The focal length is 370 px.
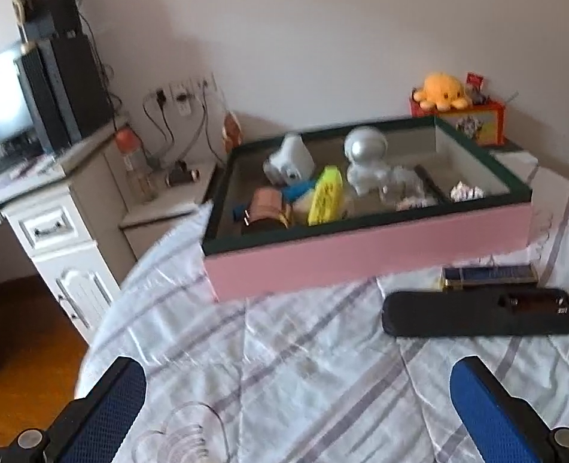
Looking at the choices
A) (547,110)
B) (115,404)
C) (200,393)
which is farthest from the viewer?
(547,110)

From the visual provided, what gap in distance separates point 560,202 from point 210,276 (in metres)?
0.366

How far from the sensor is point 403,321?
23.2cm

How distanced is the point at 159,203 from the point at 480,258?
1065 mm

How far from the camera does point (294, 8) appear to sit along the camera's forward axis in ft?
3.701

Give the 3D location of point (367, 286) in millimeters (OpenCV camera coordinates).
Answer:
(64, 42, 281)

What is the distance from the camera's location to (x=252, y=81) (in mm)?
1261

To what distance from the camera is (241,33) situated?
116.7cm

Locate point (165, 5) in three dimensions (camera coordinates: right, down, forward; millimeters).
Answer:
(-427, -811, 1094)

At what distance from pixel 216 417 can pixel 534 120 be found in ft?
5.701

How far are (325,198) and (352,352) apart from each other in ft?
0.489

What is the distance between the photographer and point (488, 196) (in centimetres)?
25.5

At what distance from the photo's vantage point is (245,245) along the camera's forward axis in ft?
0.900

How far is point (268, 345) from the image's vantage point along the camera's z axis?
249 millimetres

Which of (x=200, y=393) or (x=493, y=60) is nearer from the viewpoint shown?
(x=200, y=393)

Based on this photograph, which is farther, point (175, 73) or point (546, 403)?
point (175, 73)

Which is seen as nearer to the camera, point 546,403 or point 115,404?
point 115,404

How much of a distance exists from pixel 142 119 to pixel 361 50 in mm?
857

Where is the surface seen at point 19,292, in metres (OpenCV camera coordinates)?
(-1.518, 0.322, 1.691)

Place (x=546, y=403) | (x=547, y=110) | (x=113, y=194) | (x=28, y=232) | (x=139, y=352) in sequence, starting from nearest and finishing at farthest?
(x=546, y=403)
(x=139, y=352)
(x=28, y=232)
(x=113, y=194)
(x=547, y=110)

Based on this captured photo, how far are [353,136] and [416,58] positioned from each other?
42.94 inches

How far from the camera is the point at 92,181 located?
0.994 m

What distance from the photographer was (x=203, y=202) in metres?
1.147
